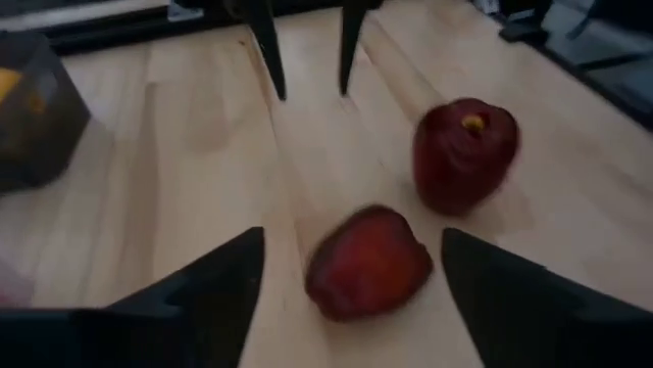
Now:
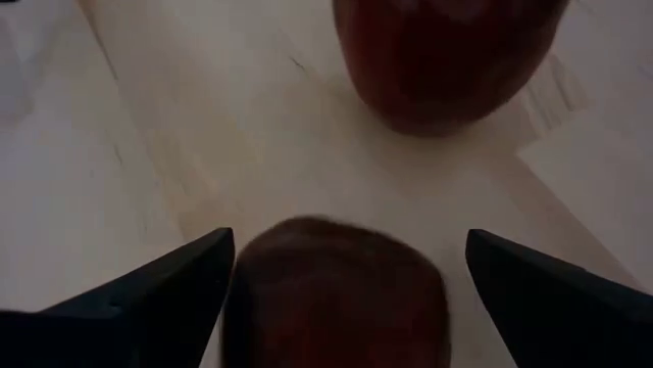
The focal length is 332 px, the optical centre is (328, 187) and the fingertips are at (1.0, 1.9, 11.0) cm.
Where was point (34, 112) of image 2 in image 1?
[230, 146]
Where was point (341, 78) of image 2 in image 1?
[404, 176]
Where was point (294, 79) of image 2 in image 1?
[378, 170]
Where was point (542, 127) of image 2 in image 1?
[512, 227]
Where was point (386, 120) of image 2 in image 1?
[425, 200]
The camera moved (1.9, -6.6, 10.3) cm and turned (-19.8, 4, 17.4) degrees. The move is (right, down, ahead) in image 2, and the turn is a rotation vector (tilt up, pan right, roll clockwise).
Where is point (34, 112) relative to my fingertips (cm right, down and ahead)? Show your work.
Match in image 1: (230, 146)
Lens distortion: small
Without the rotation = (230, 146) rotated by (19.8, -4, -17.4) degrees = (166, 59)
Parallax in x = 166 − 34 = 132 px
Pixels from centre = 166 − 328 = -162 px
Depth = (focal length × move right − pixels from centre × move ahead) ÷ parallax = (332 × 1.9 − (-162) × 10.3) ÷ 132 = (630.8 − (-1668.6)) ÷ 132 = 2299.4 ÷ 132 = 17.4 cm
Right of the camera ≈ -15.7 cm
Down from the camera ≈ -3.9 cm
Offset = (right, down, depth) − fingertips = (-15.7, -3.9, 17.4) − (1.0, 1.9, 11.0) = (-16.7, -5.8, 6.4) cm
Would closing now pinch that exact spot? no
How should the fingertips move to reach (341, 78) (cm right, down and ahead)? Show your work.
Match in image 1: (404, 176)
Lens distortion: small
Without the rotation = (404, 176) rotated by (19.8, -4, -17.4) degrees = (360, 36)
Parallax in y = 36 − 78 = -42 px
Pixels from centre = 36 − 187 = -151 px
Depth = (focal length × move down − pixels from centre × move ahead) ÷ parallax = (332 × (-6.6) − (-151) × 10.3) ÷ (-42) = (-2191.2 − (-1555.3)) ÷ (-42) = -635.9 ÷ (-42) = 15.1 cm
Right of the camera = (x − centre x) × depth ÷ focal length = (341 − 328) × 15.1 ÷ 332 = 0.6 cm
Down from the camera = (y − centre y) × depth ÷ focal length = (78 − 187) × 15.1 ÷ 332 = -5.0 cm
Offset = (right, down, depth) − fingertips = (0.6, -5.0, 15.1) − (1.0, 1.9, 11.0) = (-0.4, -6.9, 4.1) cm
Would closing now pinch that exact spot? no
